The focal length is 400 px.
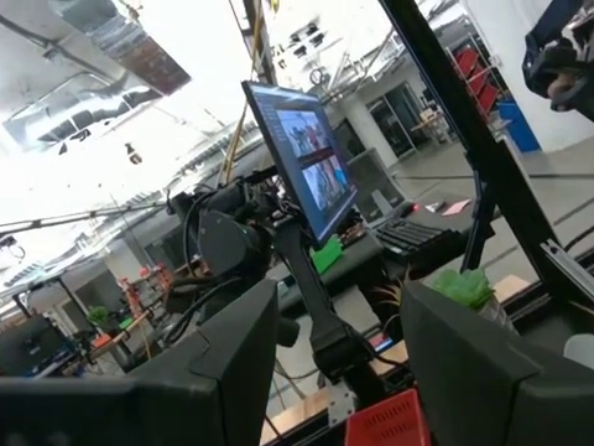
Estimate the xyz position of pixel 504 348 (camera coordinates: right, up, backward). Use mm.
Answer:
(35, -21, -66)

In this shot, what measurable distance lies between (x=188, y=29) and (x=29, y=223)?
2592 millimetres

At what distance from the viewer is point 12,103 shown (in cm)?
339.9

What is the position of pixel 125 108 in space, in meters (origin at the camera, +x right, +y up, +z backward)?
(-1.725, 1.151, -4.059)

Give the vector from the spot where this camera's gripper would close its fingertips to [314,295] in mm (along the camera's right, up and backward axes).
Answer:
(20, -109, -604)

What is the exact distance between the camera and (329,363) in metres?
0.652

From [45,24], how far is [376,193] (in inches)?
115.12

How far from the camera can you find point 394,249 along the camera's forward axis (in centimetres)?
107.3

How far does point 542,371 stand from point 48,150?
4676 mm

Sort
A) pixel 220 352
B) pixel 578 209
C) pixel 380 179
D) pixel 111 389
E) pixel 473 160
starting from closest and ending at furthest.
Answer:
pixel 111 389 < pixel 220 352 < pixel 473 160 < pixel 578 209 < pixel 380 179

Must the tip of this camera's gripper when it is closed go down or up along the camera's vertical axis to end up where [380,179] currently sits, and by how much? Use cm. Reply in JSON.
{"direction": "up", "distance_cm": 41.1}

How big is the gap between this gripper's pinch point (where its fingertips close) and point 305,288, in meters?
0.625

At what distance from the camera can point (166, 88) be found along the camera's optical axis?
12.423 feet

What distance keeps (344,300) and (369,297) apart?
66 millimetres

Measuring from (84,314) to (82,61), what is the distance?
2.585m

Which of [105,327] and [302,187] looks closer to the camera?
[302,187]

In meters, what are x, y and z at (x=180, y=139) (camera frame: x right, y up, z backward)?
(-1.338, 0.955, -4.621)

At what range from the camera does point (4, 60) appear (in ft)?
10.034

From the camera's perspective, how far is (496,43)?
3912mm

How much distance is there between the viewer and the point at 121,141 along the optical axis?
176.24 inches

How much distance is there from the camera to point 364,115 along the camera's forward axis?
4.909 metres

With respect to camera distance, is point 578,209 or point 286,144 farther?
point 578,209

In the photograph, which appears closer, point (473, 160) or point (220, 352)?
point (220, 352)

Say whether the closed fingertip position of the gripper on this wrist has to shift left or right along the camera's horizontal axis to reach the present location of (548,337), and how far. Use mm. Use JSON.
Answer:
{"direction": "right", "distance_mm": 363}

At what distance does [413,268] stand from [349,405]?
415 millimetres

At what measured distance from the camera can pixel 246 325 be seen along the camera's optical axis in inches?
3.02

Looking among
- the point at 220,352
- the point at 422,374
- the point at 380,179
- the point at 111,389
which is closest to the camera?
the point at 111,389
